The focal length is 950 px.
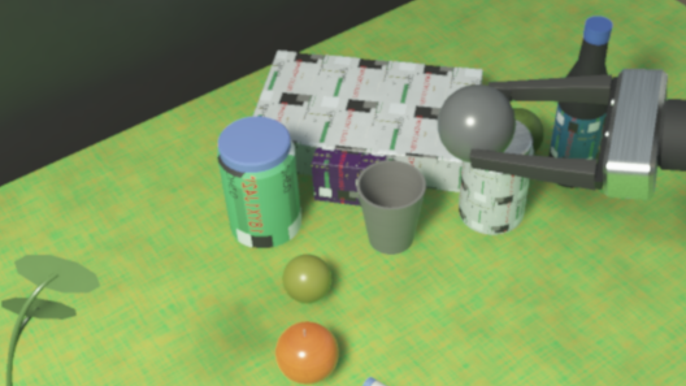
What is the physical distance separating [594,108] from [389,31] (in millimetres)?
429

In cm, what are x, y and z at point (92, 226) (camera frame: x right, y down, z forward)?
(-31.3, 4.2, 119.9)

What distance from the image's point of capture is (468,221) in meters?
1.16

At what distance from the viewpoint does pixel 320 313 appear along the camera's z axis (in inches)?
42.97

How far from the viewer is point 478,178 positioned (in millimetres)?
1100

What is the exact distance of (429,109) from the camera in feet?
4.09

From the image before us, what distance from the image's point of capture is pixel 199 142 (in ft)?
4.27

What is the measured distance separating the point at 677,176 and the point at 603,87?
0.48 m

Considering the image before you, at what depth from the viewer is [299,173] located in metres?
1.25

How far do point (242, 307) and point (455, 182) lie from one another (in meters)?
0.31

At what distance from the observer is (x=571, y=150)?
1171mm

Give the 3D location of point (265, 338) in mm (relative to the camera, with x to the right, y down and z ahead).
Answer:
(-87, 164, 1070)

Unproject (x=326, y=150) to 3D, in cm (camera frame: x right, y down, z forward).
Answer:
(-2.0, -5.3, 118.2)

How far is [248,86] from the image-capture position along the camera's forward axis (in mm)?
1379

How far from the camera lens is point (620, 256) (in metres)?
1.13
